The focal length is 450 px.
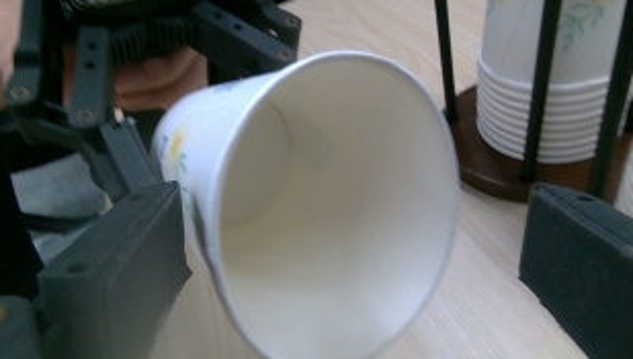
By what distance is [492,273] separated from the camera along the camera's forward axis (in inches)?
8.06

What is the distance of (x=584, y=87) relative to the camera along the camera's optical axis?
0.197m

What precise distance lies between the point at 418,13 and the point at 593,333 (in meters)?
0.386

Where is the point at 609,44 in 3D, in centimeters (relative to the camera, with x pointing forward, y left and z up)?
(18.8, -12.4, 5.7)

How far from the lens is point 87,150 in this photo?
13.8 centimetres

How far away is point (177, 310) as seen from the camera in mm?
232

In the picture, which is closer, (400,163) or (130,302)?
(130,302)

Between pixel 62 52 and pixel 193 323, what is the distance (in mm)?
138

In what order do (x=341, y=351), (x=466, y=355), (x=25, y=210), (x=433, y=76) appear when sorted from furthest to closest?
(x=25, y=210) > (x=433, y=76) > (x=466, y=355) > (x=341, y=351)

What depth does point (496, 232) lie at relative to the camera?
220 mm

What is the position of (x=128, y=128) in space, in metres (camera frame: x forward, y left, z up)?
(0.136, 0.058, 0.016)

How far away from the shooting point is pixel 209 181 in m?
0.088

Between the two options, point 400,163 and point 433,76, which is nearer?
point 400,163

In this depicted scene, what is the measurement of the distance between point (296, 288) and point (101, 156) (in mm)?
73

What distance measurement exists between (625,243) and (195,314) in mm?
202

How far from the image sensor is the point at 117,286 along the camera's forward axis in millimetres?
62

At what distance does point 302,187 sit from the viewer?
0.161 meters

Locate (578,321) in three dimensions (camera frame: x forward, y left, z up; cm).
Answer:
(7.9, -4.7, -2.5)

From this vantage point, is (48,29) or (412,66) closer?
(48,29)

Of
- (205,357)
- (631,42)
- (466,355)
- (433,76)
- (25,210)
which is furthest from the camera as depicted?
(25,210)

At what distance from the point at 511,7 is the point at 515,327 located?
0.137 meters

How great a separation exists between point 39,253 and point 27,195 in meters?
0.433

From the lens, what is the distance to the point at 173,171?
0.122 metres
